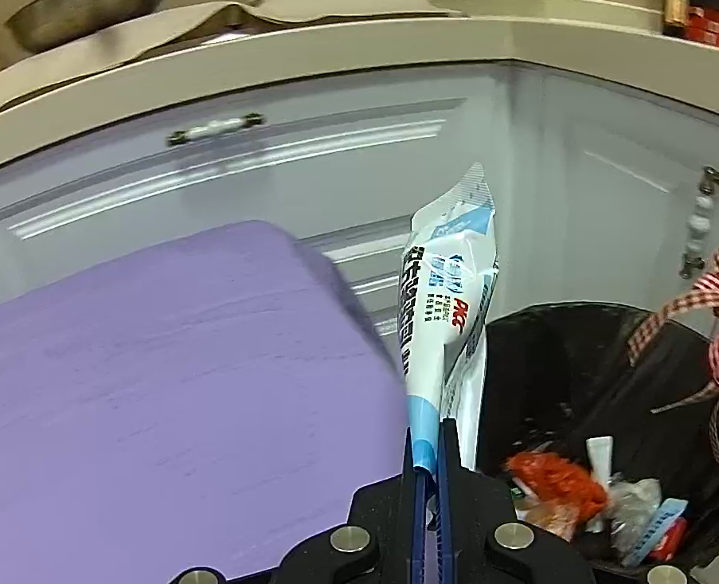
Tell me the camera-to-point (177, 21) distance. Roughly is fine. 54cm
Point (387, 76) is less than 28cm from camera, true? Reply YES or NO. NO
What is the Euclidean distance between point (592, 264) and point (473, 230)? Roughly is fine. 50cm
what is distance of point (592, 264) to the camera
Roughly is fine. 59cm
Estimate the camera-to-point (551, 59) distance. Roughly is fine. 53cm
